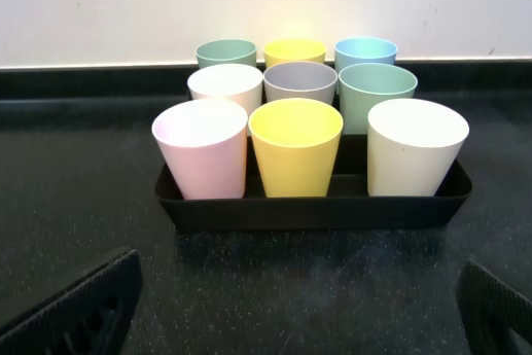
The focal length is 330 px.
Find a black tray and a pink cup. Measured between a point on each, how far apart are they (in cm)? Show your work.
Black tray: pixel (347, 210), depth ~ 27.6 cm
Pink cup: pixel (199, 128), depth ~ 29.0 cm
Gap in the image plane ~ 14.4 cm
Depth gap = 29.0 - 27.6 = 1.4 cm
Distance = sqrt(gap in the image plane**2 + depth gap**2) = sqrt(14.4**2 + 1.4**2) = 14.5 cm
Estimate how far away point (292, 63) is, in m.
0.37
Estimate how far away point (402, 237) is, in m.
0.29
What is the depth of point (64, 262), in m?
0.28
